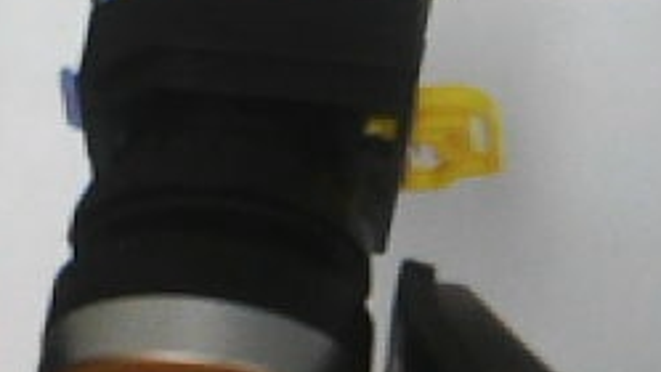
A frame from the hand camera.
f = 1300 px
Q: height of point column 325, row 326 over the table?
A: 17.1 cm
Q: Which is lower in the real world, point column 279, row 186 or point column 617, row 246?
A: point column 617, row 246
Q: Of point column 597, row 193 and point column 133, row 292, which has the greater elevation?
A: point column 133, row 292
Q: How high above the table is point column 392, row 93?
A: 16.4 cm
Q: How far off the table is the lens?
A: 27.9 cm
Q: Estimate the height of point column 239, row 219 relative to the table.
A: 17.1 cm
